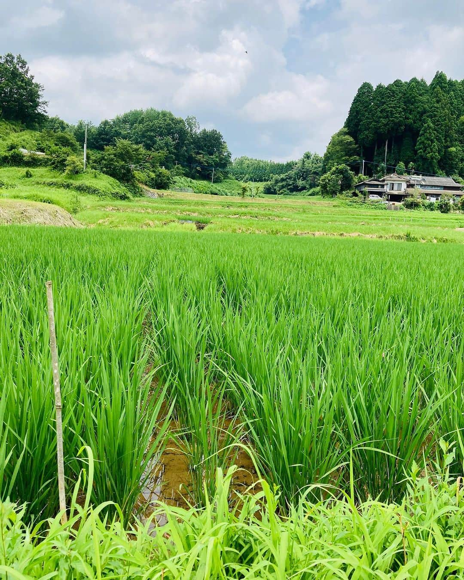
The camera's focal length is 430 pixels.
Question: Please tell me the depth of the point at (x=161, y=487) as seen from the camera.
Answer: 1.92 m.

Question: What distance is the green rice plant near (x=208, y=440) from the camera at?
Answer: 1.96 m.

Question: For this image, is the bamboo stake near (x=56, y=396) less than 3.4 m away from the camera? (Y/N)
Answer: Y.

